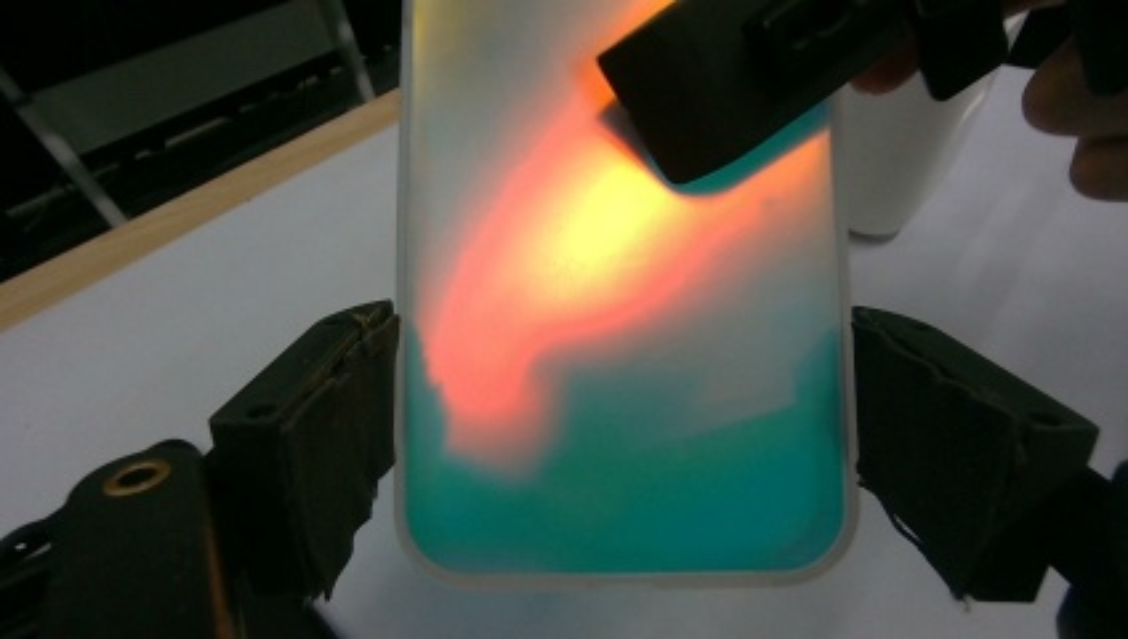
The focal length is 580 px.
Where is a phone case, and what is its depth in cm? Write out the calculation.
Position in the image: (626, 331)
Edges: (400, 288), (844, 288)
Apparent size = 844 - 400 = 444 px
Real size ≈ 7.2 cm
Depth = focal length · real size / apparent size = 580 · 7.2 / 444 = 9.4 cm
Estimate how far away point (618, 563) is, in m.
0.090
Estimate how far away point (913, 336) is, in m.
0.083
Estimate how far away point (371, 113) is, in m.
0.501
